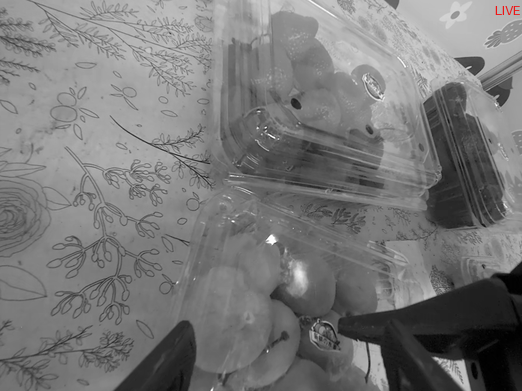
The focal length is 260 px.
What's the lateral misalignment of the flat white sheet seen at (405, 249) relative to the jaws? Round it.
It comes to 13cm right.
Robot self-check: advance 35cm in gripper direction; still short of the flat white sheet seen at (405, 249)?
Nope
